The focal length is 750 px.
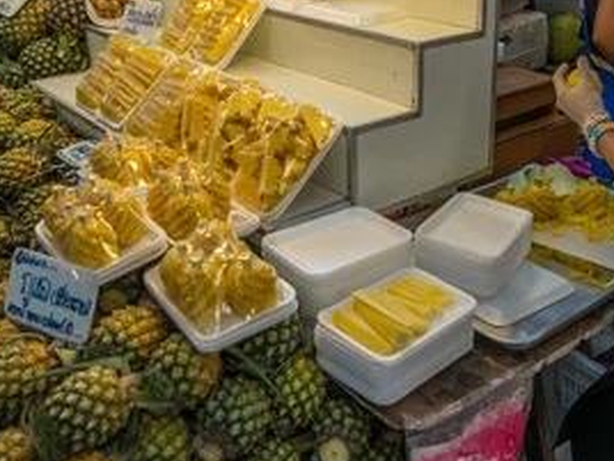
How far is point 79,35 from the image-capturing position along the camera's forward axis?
354 cm

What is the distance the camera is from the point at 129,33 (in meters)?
3.27

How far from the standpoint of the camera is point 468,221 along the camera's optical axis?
2073 millimetres

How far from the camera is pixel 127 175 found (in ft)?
7.26

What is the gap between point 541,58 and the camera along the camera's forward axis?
356cm

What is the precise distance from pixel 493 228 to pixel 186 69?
1234 mm

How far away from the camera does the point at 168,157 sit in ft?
7.80

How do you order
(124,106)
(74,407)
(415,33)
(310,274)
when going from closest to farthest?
(74,407)
(310,274)
(415,33)
(124,106)

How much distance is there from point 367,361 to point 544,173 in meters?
1.18

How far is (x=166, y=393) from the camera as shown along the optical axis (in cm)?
163

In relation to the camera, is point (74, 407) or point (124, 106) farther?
point (124, 106)

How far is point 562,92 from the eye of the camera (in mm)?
1811

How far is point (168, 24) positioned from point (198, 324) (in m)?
1.79

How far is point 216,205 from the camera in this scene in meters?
2.16

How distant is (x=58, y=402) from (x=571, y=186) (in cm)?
167

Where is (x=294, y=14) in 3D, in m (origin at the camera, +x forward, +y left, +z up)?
(2.58, 0.04, 0.75)

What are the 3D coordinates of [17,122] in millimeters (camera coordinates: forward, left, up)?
(2937, 1101, 420)

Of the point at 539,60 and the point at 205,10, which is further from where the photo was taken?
the point at 539,60

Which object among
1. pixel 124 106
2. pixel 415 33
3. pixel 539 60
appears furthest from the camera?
pixel 539 60

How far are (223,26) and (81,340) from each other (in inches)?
55.9

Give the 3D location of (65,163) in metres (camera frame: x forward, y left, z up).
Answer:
(2.66, 0.83, 0.24)

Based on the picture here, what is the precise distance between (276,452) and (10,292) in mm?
758

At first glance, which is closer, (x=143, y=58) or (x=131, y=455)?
(x=131, y=455)
